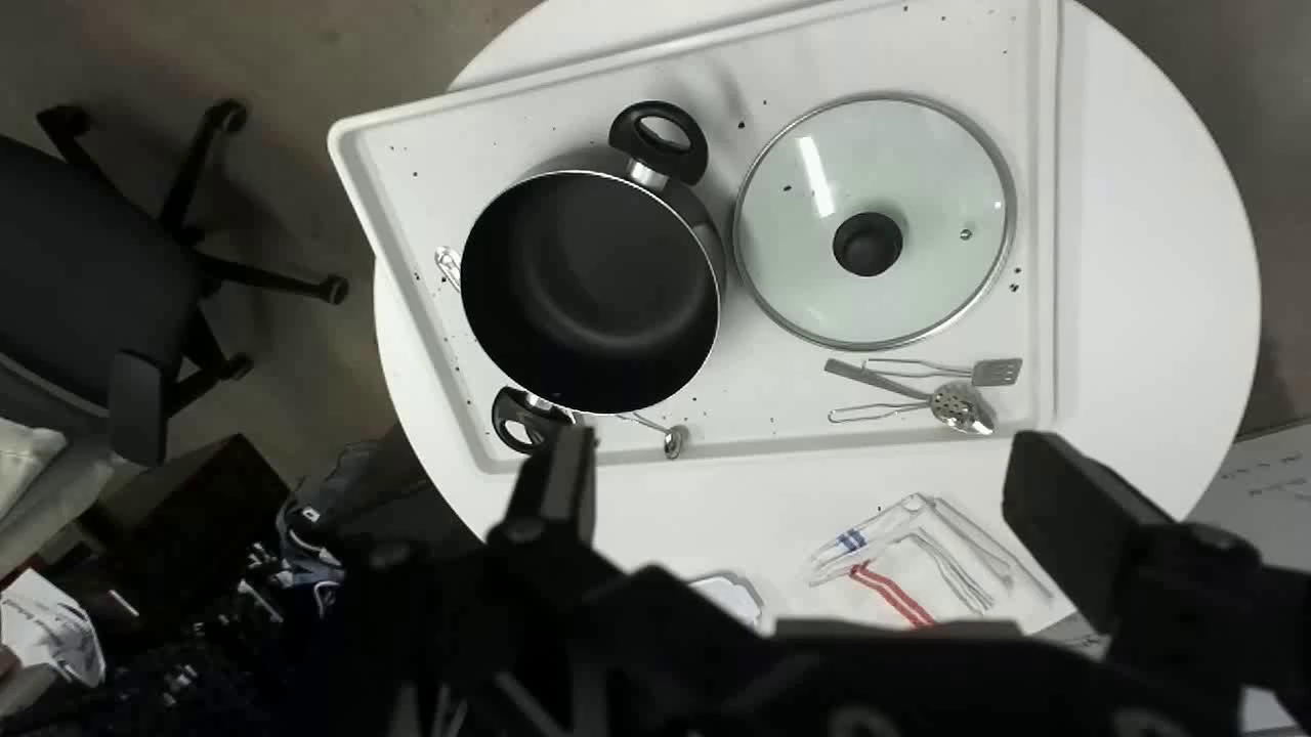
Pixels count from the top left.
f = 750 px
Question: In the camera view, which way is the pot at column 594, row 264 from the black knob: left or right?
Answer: Left.

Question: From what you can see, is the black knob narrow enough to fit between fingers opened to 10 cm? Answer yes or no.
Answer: Yes.

